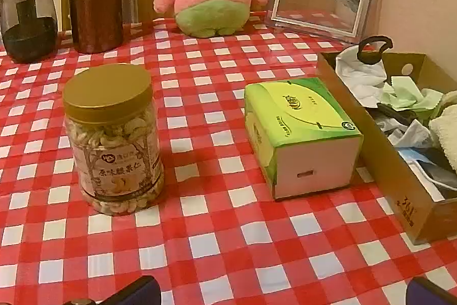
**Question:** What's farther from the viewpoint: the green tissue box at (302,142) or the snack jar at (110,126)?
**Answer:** The green tissue box.

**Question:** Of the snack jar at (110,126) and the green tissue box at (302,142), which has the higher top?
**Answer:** The snack jar.

